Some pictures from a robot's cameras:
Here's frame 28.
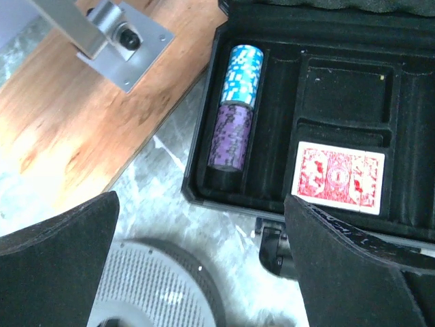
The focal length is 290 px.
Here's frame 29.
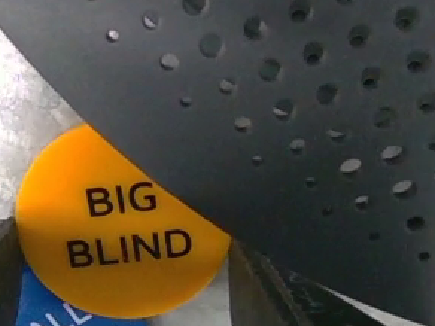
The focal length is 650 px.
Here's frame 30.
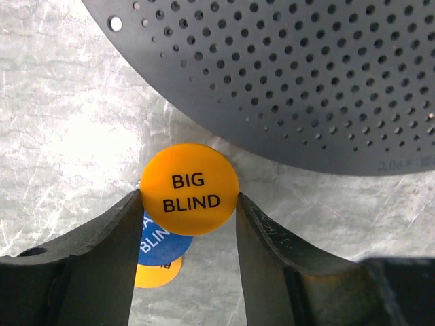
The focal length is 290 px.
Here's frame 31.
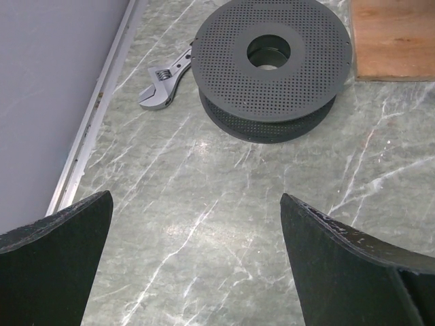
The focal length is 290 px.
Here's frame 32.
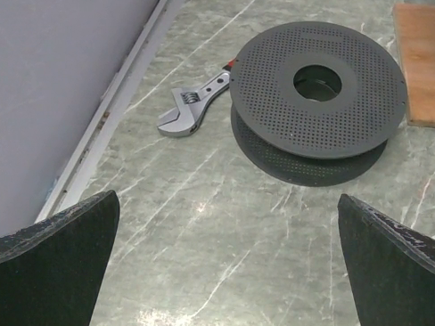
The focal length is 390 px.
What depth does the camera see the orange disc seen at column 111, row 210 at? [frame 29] 139 mm from the camera.
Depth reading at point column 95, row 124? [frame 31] Estimated at 454 mm.
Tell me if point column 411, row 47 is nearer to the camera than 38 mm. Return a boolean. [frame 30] False
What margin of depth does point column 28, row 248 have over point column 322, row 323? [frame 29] Close to 52 mm.
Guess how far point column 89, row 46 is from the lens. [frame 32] Roughly 505 mm from the viewpoint.
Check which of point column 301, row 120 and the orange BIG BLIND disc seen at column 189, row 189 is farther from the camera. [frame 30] The orange BIG BLIND disc seen at column 189, row 189 is the more distant one.
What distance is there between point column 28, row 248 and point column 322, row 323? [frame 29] Just about 77 mm.
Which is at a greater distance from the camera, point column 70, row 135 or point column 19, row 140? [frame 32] That's point column 70, row 135.
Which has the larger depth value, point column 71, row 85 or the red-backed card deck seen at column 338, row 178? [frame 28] It's point column 71, row 85.
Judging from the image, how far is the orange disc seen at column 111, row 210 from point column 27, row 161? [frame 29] approx 22 mm
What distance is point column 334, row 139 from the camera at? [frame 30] Point column 334, row 139 sits about 92 mm away.
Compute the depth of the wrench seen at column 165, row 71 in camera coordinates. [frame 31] About 443 mm from the camera.
